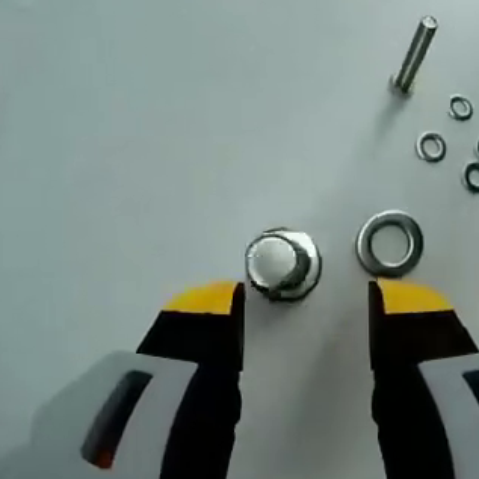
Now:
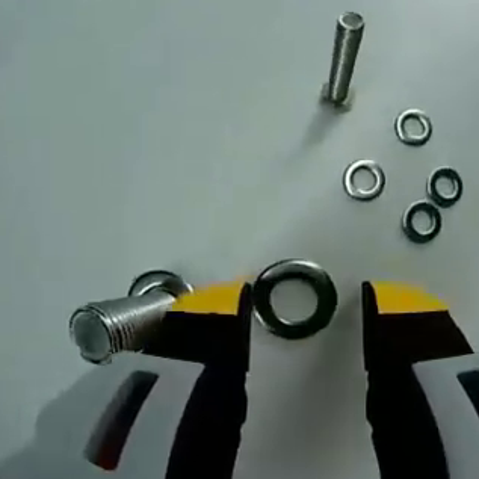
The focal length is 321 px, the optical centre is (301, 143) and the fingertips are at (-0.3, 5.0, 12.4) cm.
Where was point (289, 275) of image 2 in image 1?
[385, 224]
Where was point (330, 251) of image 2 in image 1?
[413, 202]
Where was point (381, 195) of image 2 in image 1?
[444, 158]
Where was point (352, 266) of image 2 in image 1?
[432, 213]
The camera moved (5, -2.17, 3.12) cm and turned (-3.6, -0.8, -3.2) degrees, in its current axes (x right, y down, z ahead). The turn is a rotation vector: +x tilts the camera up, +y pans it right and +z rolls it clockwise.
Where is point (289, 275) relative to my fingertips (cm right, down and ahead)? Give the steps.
Match in image 1: (385, 224)
Lens distortion: small
With the camera's turn undone = (385, 224) rotated by (3.6, 0.8, 3.2) degrees = (385, 208)
Parallax in x = 385 - 289 = 96 px
Pixels from centre = 385 - 301 = 84 px
Depth = (focal length * move right - pixels from centre * move ahead) / parallax = (321 * 5 - 84 * 3.12) / 96 = (1605 - 262.08) / 96 = 1342.92 / 96 = 14.0 cm
Right of the camera ~ -0.5 cm
Down from the camera ~ 6.2 cm
Offset = (right, down, depth) - fingertips = (-0.5, 6.2, 14.0) - (-0.3, 5.0, 12.4) = (-0.2, 1.2, 1.6) cm
Would the fingertips close on that exact spot? no
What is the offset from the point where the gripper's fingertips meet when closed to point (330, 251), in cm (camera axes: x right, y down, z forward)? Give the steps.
Match in image 1: (413, 202)
Lens distortion: too large to triangulate
Depth ~ 13.7 cm
Right of the camera ~ 1.3 cm
Down from the camera ~ 4.8 cm
Offset = (right, down, depth) - fingertips = (1.3, 4.8, 13.7) - (-0.3, 5.0, 12.4) = (1.6, -0.2, 1.3) cm
Would the fingertips close on that exact spot? maybe
